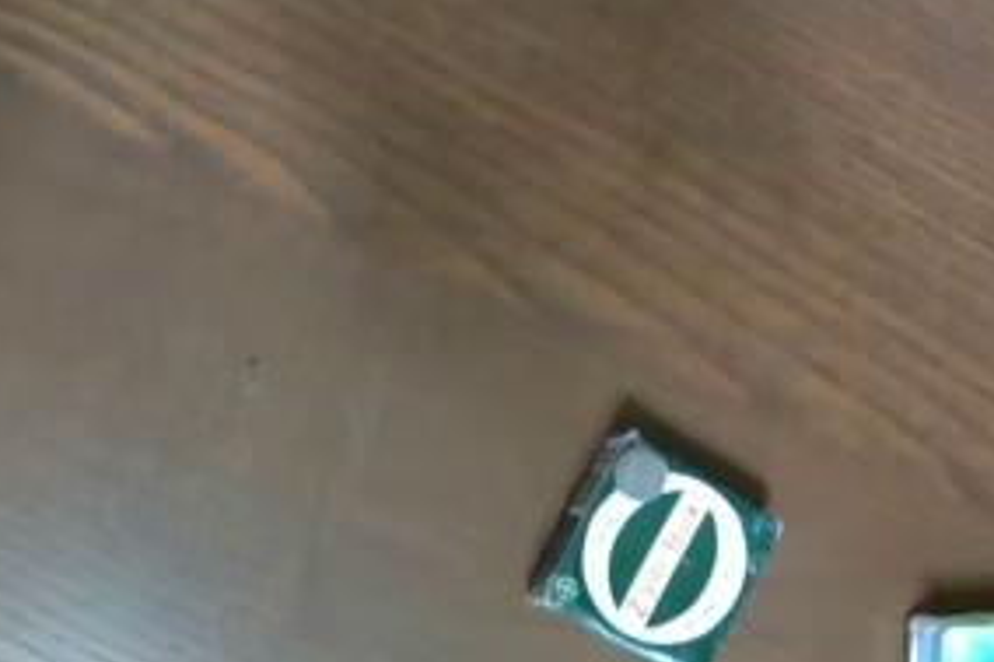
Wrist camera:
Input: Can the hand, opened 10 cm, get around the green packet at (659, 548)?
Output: yes
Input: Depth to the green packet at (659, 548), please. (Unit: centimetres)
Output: 37.7
